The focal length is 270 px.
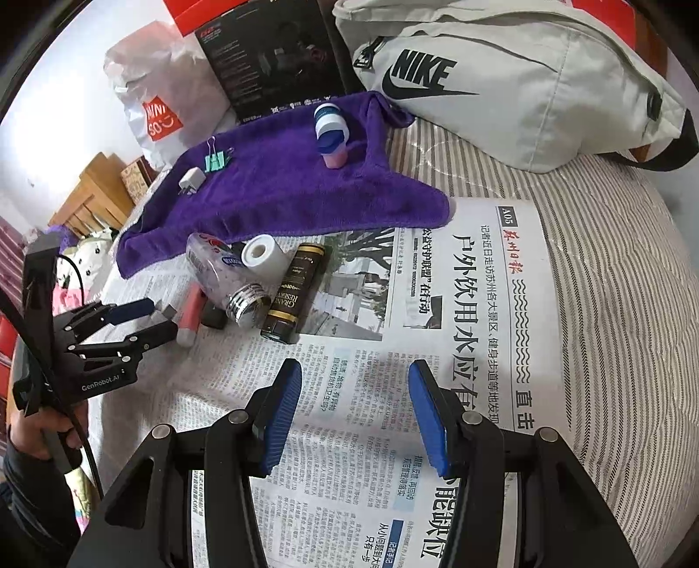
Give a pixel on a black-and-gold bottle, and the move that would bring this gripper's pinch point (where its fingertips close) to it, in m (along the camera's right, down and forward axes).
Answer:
[294,293], offset (-0.042, -0.039, 0.051)

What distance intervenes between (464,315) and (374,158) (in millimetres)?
139

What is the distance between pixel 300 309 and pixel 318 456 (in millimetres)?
96

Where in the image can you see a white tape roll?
(261,254)

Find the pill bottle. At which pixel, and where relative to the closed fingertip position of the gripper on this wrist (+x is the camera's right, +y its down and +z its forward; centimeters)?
(222,278), offset (-9.1, -5.0, 3.8)

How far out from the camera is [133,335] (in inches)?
6.32

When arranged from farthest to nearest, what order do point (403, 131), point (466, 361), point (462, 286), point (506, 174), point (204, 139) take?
1. point (204, 139)
2. point (403, 131)
3. point (506, 174)
4. point (462, 286)
5. point (466, 361)

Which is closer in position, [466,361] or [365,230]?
[466,361]

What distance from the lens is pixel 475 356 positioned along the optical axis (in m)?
0.141

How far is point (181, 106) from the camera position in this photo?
0.284m

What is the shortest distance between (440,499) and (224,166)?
1.388 feet

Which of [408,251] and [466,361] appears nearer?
[466,361]

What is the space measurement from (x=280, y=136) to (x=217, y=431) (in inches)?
14.55

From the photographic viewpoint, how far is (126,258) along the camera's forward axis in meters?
0.252

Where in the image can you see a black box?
[270, 48]

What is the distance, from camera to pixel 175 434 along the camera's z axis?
2.56 inches

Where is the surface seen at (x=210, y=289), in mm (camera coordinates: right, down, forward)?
(-105, -6, 174)

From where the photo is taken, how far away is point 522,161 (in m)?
0.196

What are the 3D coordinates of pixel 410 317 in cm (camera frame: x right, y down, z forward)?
(3.4, 1.3, 16.3)

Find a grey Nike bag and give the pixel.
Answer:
(503,74)

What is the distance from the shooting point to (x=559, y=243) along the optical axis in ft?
0.538

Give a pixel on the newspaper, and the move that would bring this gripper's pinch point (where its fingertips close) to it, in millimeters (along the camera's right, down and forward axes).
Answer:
(459,306), offset (63, -31, 28)

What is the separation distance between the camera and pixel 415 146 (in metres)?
0.251
